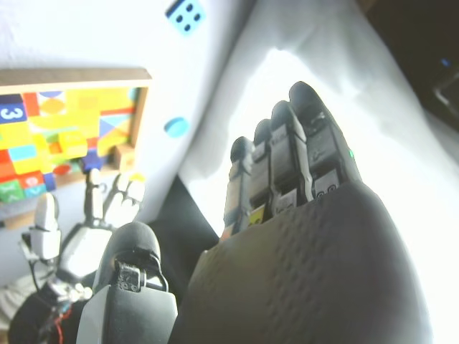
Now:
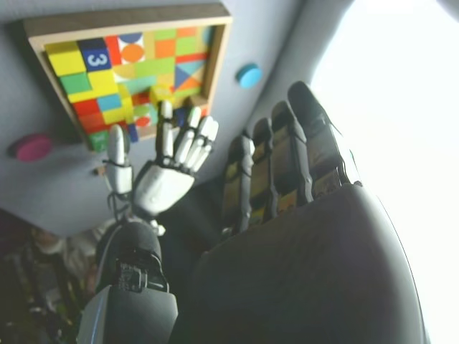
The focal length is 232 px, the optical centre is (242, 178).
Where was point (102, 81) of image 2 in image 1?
[15, 132]
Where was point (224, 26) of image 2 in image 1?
[148, 87]
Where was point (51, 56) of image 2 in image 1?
out of view
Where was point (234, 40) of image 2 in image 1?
[160, 98]
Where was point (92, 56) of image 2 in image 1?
[6, 110]
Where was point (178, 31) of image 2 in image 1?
[102, 90]
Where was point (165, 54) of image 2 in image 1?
[88, 108]
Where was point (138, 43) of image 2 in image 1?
[59, 98]
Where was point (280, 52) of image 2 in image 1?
[205, 109]
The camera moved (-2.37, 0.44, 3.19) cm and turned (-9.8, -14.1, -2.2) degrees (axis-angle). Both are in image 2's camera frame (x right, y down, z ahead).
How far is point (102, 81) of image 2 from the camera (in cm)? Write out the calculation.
In image 1: (15, 132)
Lens distortion: too large to triangulate
Estimated depth ≈ 27.1 cm
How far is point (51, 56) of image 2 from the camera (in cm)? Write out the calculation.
In image 1: out of view, so can't triangulate
Estimated depth ≈ 22.1 cm
